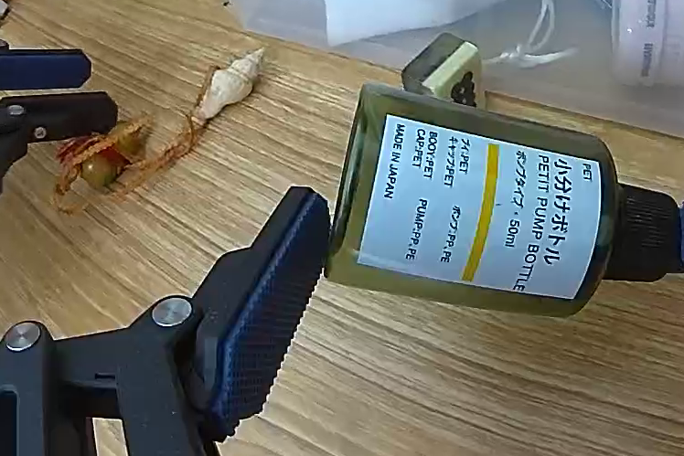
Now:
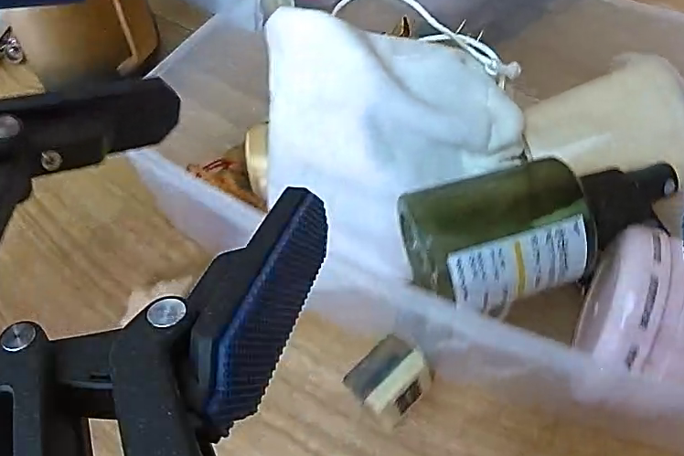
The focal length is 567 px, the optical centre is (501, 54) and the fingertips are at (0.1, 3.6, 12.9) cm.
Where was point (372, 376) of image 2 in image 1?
[428, 67]
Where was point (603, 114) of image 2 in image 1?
out of view
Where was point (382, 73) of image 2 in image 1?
out of view
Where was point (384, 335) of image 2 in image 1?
[437, 35]
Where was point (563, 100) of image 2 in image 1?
out of view
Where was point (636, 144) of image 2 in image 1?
out of view
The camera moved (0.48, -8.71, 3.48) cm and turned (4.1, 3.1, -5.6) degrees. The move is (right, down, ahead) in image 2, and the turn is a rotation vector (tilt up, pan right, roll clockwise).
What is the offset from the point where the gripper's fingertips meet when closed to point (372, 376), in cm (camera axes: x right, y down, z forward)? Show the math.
In image 1: (428, 67)
Lens distortion: too large to triangulate
Depth by eye ≈ 15.5 cm
Right of the camera ≈ -4.1 cm
Down from the camera ≈ 10.2 cm
Offset = (right, down, depth) - fingertips = (-4.1, 10.2, 15.5) - (0.1, 3.6, 12.9) = (-4.2, 6.6, 2.6) cm
Would closing now pinch that exact spot? no
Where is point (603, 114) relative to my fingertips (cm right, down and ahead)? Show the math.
In image 1: out of view, so can't triangulate
Depth by eye ≈ 20.5 cm
Right of the camera = (x - centre x) × depth / focal length = (603 - 501) × 20.5 / 567 = 3.7 cm
Down from the camera = (y - centre y) × depth / focal length = (114 - 54) × 20.5 / 567 = 2.2 cm
Offset = (right, down, depth) - fingertips = (3.7, 2.2, 20.5) - (0.1, 3.6, 12.9) = (3.6, -1.4, 7.6) cm
Would closing now pinch that exact spot? no
